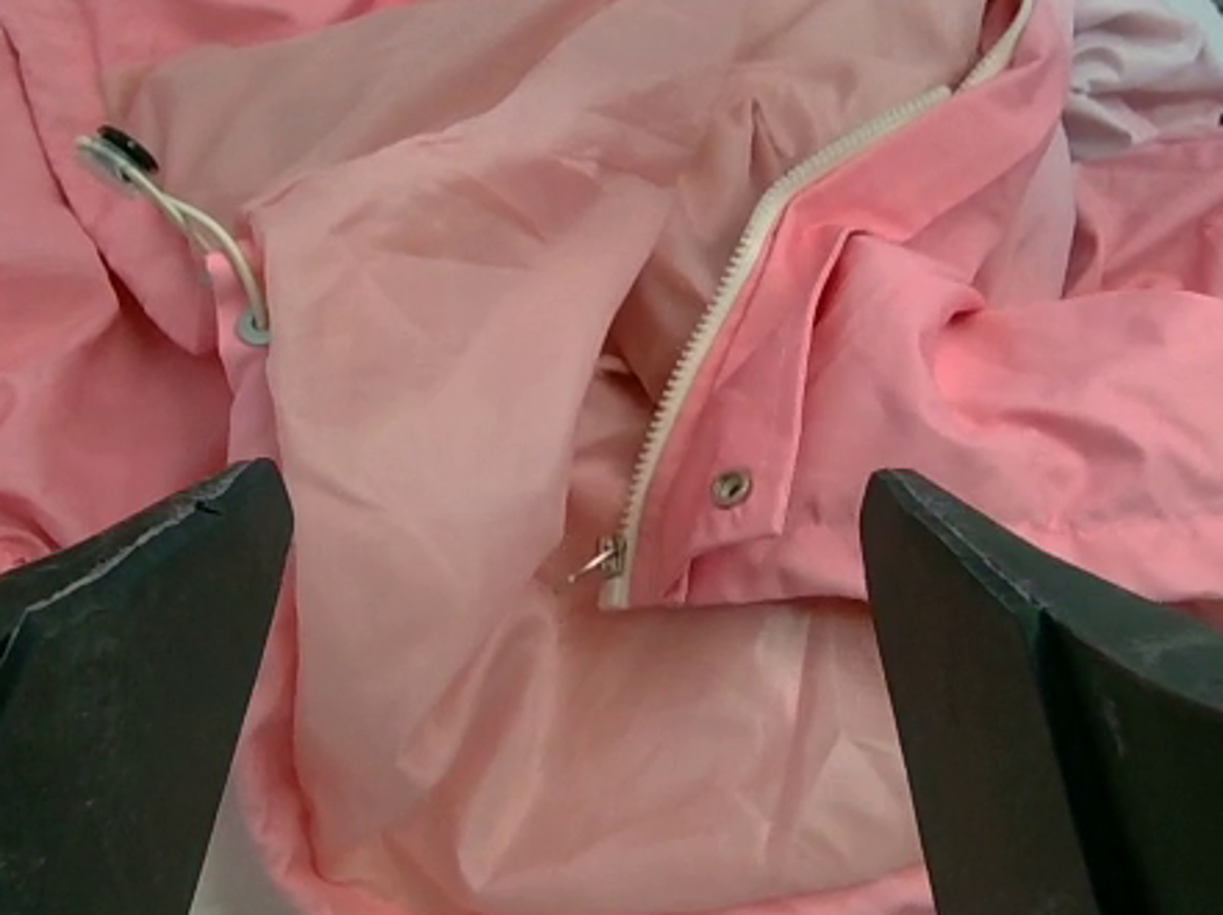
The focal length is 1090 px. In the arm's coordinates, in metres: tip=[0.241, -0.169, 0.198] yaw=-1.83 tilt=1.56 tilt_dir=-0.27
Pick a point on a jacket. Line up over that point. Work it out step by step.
Jacket: pixel (492, 248)
Going straight down, the gripper lands at: (393, 751)
Offset right in the image: about 0.002 m
Offset up in the image: about 0.114 m
Image right, in the arm's axes = (cos(yaw), sin(yaw)) = (cos(-1.83), sin(-1.83)) = (-0.256, -0.967)
Image up, in the arm's axes = (-sin(yaw), cos(yaw)) = (0.967, -0.256)
Move = offset right * image right + offset up * image up = 0.002 * (-0.256, -0.967) + 0.114 * (0.967, -0.256) = (0.110, -0.031) m
New position = tip + move = (0.241, -0.169) + (0.110, -0.031) = (0.351, -0.200) m
Length of the move = sqrt(0.110^2 + (-0.031)^2) = 0.114 m
Lined up to begin with (within 0.02 m)? 0.114 >= 0.02, so no
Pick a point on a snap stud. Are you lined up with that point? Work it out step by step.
Snap stud: pixel (733, 489)
Going straight down, the gripper lands at: (393, 751)
Offset right in the image: about 0.074 m
Offset up in the image: about 0.069 m
Image right, in the arm's axes = (cos(yaw), sin(yaw)) = (cos(-1.83), sin(-1.83)) = (-0.256, -0.967)
Image up, in the arm's axes = (-sin(yaw), cos(yaw)) = (0.967, -0.256)
Move = offset right * image right + offset up * image up = 0.074 * (-0.256, -0.967) + 0.069 * (0.967, -0.256) = (0.048, -0.089) m
New position = tip + move = (0.241, -0.169) + (0.048, -0.089) = (0.289, -0.258) m
Length of the move = sqrt(0.048^2 + (-0.089)^2) = 0.101 m
Lined up (within 0.02 m)? 0.101 >= 0.02, so no
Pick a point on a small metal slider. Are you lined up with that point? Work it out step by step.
Small metal slider: pixel (594, 564)
Going straight down, the gripper lands at: (393, 751)
Offset right in the image: about 0.050 m
Offset up in the image: about 0.062 m
Image right, in the arm's axes = (cos(yaw), sin(yaw)) = (cos(-1.83), sin(-1.83)) = (-0.256, -0.967)
Image up, in the arm's axes = (-sin(yaw), cos(yaw)) = (0.967, -0.256)
Move = offset right * image right + offset up * image up = 0.050 * (-0.256, -0.967) + 0.062 * (0.967, -0.256) = (0.047, -0.064) m
New position = tip + move = (0.241, -0.169) + (0.047, -0.064) = (0.288, -0.233) m
Length of the move = sqrt(0.047^2 + (-0.064)^2) = 0.079 m
Lined up (within 0.02 m)? 0.079 >= 0.02, so no
